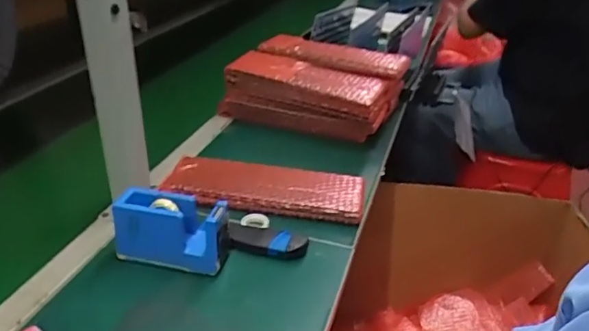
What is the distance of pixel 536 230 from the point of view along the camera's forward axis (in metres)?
1.146

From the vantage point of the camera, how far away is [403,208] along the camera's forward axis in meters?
1.102

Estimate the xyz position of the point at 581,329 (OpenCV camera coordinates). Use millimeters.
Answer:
(157, 90, 285)

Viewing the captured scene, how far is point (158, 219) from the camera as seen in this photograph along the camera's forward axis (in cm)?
59.9

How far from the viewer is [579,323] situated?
28.8cm

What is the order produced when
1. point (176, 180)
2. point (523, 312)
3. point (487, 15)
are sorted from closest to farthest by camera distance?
point (176, 180)
point (523, 312)
point (487, 15)

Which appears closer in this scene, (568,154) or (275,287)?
(275,287)

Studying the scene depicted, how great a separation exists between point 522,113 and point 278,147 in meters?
0.842

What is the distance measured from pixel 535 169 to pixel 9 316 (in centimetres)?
138.8

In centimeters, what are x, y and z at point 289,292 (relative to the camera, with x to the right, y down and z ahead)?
(-0.6, 14.9, 60.9)

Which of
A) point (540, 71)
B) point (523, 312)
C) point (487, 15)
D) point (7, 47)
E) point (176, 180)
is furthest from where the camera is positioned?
point (487, 15)

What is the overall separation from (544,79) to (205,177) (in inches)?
41.97

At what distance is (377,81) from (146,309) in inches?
22.90

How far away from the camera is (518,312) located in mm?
1146

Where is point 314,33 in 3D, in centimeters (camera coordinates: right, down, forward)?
(4.6, -29.7, 117.1)

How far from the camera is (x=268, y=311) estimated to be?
1.878 feet

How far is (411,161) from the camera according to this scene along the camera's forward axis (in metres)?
1.651

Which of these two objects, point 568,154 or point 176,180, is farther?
point 568,154

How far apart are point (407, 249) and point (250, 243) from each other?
0.580m

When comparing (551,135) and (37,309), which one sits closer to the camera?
(37,309)

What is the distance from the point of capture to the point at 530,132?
4.840 feet

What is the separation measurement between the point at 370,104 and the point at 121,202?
0.485 meters

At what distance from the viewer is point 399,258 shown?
115.3 centimetres
